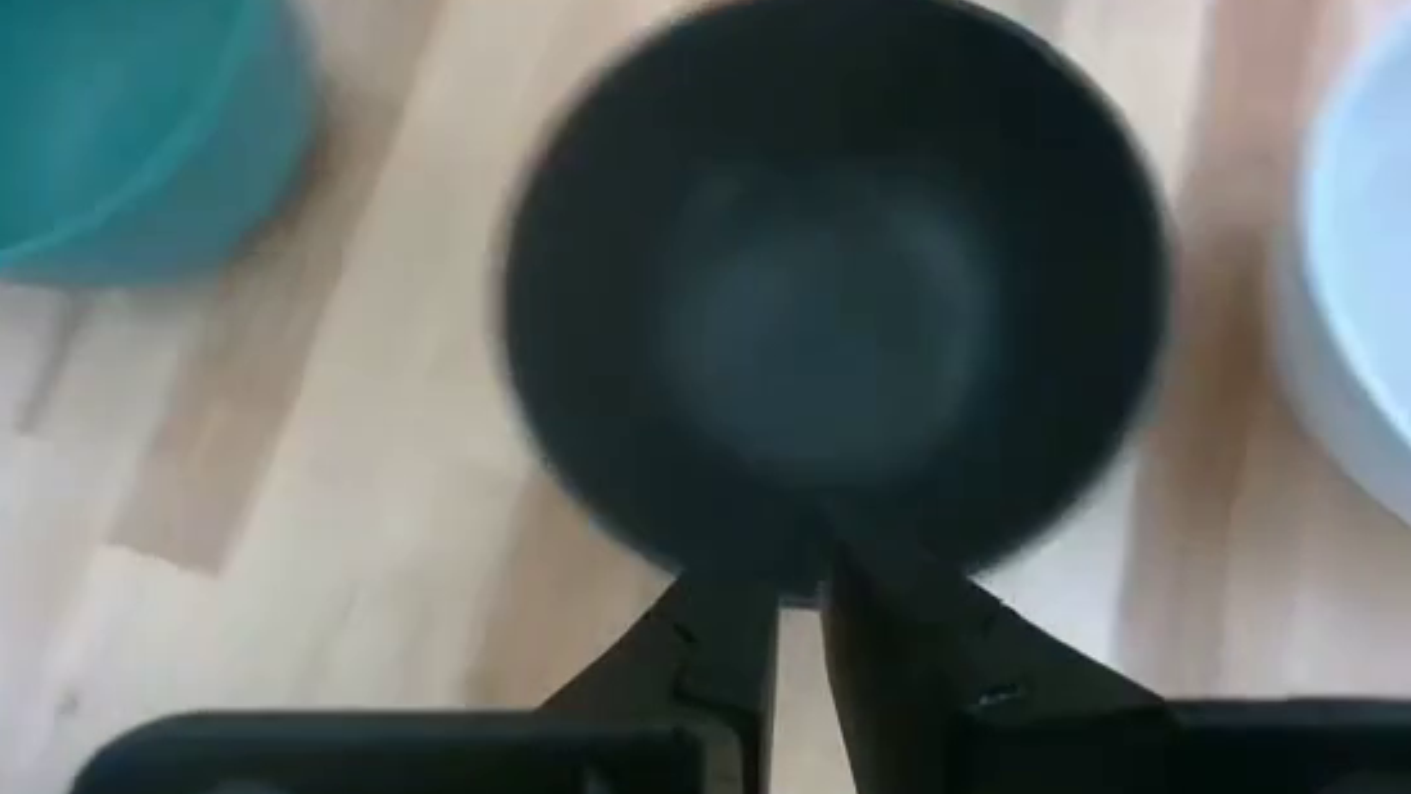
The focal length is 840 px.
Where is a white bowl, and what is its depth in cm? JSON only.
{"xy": [1407, 265], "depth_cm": 24.0}
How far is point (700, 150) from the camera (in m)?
0.234
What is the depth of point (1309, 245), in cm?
17.6
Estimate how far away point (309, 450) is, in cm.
27.3
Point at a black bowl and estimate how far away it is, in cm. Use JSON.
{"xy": [841, 260], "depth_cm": 24.5}
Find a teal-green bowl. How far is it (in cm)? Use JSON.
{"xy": [104, 75], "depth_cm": 30.4}
